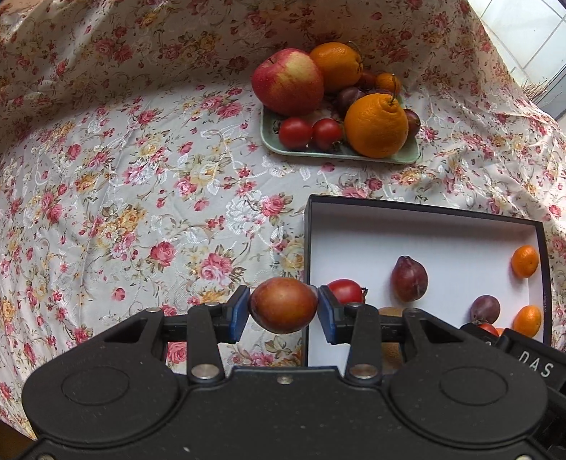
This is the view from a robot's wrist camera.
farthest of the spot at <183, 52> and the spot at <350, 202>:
The spot at <183, 52>.
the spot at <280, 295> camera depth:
13.2 cm.
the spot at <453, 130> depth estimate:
31.1 cm.
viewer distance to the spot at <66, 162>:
25.1 cm.
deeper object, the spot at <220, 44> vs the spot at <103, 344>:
The spot at <220, 44>.
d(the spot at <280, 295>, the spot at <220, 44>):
29.5 cm.
